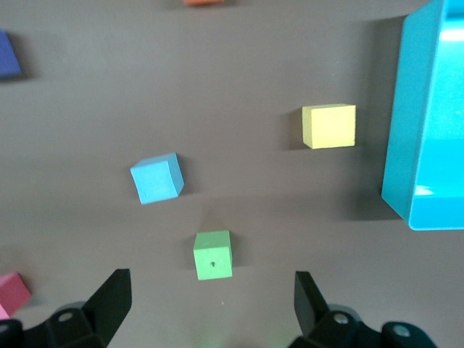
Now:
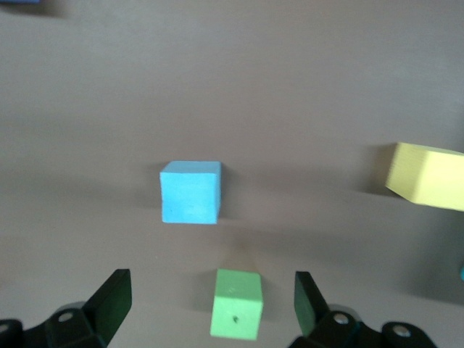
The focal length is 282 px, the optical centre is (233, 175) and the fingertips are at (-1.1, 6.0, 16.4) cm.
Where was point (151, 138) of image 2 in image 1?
[122, 147]
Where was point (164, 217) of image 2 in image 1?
[142, 200]
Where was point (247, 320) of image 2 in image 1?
[221, 263]
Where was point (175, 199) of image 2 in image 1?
[145, 185]
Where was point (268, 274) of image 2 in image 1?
[234, 228]
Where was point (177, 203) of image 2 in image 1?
[147, 188]
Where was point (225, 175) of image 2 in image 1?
[181, 161]
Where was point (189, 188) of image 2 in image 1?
[153, 175]
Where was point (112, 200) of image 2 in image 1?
[106, 199]
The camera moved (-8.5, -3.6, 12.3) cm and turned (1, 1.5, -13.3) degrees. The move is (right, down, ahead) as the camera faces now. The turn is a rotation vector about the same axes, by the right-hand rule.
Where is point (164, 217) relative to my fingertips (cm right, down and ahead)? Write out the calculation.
In image 1: (142, 200)
Lens distortion: small
With the camera's turn undone = (142, 200) rotated by (-1, -1.5, 13.3) degrees = (130, 182)
Disparity in y = 182 − 217 = -35 px
Pixels from centre = 182 − 175 = 7 px
Depth = (focal length × move down − pixels from centre × move ahead) / disparity = (282 × (-3.6) − 7 × 12.3) / (-35) = (-1015.2 − 86.1) / (-35) = -1101.3 / (-35) = 31.5 cm
Right of the camera = (x − centre x) × depth / focal length = (164 − 233) × 31.5 / 282 = -7.7 cm
Down from the camera = (y − centre y) × depth / focal length = (217 − 175) × 31.5 / 282 = 4.7 cm
Offset = (right, down, depth) − fingertips = (-7.7, 4.7, 31.5) − (-1.1, 6.0, 16.4) = (-6.6, -1.3, 15.1) cm
Between the fingers? no
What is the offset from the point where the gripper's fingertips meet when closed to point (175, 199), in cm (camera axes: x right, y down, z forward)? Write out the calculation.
In image 1: (145, 185)
Lens distortion: small
With the camera's turn undone = (145, 185) rotated by (-1, -1.5, 13.3) degrees = (136, 168)
Disparity in x = 136 − 175 = -39 px
Pixels from centre = 136 − 233 = -97 px
Depth = (focal length × move right − pixels from centre × move ahead) / disparity = (282 × (-8.5) − (-97) × 12.3) / (-39) = (-2397 − (-1193.1)) / (-39) = -1203.9 / (-39) = 30.9 cm
Right of the camera = (x − centre x) × depth / focal length = (175 − 233) × 30.9 / 282 = -6.4 cm
Down from the camera = (y − centre y) × depth / focal length = (199 − 175) × 30.9 / 282 = 2.6 cm
Offset = (right, down, depth) − fingertips = (-6.4, 2.6, 30.9) − (-1.1, 6.0, 16.4) = (-5.3, -3.4, 14.5) cm
Between the fingers? no
